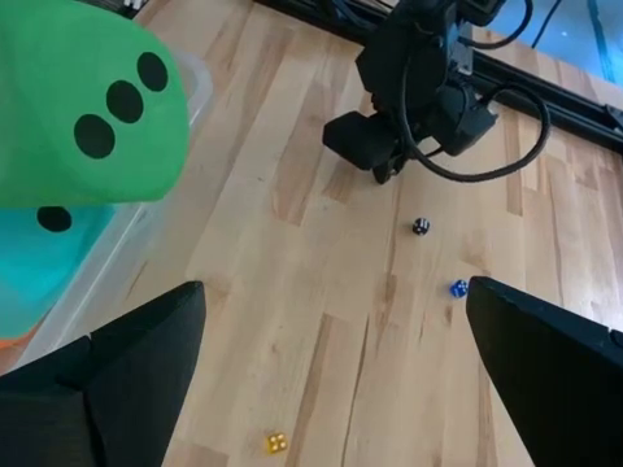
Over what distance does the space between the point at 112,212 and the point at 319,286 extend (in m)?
0.217

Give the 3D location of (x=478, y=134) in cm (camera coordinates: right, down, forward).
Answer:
(14.9, -8.9, 37.9)

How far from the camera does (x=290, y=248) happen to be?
1.374 feet

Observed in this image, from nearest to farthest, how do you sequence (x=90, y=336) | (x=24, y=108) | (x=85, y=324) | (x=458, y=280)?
1. (x=90, y=336)
2. (x=24, y=108)
3. (x=85, y=324)
4. (x=458, y=280)

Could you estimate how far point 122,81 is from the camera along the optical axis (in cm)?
16.3

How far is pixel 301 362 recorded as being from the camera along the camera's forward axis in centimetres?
36.8

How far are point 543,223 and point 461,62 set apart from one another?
0.850ft

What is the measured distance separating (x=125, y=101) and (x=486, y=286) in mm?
146

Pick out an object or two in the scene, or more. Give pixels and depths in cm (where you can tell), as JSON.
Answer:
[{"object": "small yellow die", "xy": [277, 443], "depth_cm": 33.0}, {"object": "small blue die", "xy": [460, 288]}]

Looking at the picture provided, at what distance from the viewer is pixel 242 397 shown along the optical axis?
34.1 cm

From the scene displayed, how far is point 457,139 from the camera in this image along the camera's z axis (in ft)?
1.265

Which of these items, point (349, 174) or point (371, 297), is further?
point (349, 174)

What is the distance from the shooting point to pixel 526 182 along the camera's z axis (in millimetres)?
565

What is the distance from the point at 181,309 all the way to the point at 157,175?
0.362 feet

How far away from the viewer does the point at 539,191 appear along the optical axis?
1.849 feet

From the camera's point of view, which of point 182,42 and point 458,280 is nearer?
point 458,280

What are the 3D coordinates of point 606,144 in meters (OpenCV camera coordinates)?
(0.457, -0.138, 0.653)

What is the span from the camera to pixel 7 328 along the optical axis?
8.47 inches
